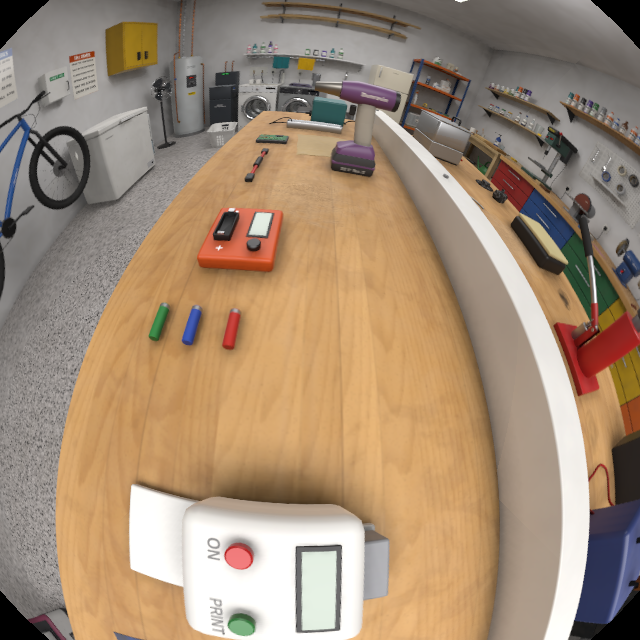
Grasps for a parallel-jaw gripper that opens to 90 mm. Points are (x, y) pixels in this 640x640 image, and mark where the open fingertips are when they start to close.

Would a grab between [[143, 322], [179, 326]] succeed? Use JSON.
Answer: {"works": true}

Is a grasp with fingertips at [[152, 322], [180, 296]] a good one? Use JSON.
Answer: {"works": false, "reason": "slips"}

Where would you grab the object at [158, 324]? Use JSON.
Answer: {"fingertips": [[149, 322], [173, 324]]}

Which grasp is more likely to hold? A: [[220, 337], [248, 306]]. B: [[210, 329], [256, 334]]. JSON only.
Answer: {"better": "B", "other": "slips"}

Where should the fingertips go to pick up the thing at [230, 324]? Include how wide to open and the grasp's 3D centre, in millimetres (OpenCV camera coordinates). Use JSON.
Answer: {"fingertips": [[218, 330], [247, 332]], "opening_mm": 35, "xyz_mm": [-100, 13, 279]}

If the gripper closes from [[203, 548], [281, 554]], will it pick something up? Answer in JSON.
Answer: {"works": true}

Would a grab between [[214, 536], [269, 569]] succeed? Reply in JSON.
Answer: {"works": true}

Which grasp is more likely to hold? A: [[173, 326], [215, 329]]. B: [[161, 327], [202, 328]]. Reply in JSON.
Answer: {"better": "A", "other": "blocked"}

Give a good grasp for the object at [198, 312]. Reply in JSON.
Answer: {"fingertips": [[182, 325], [206, 329]]}

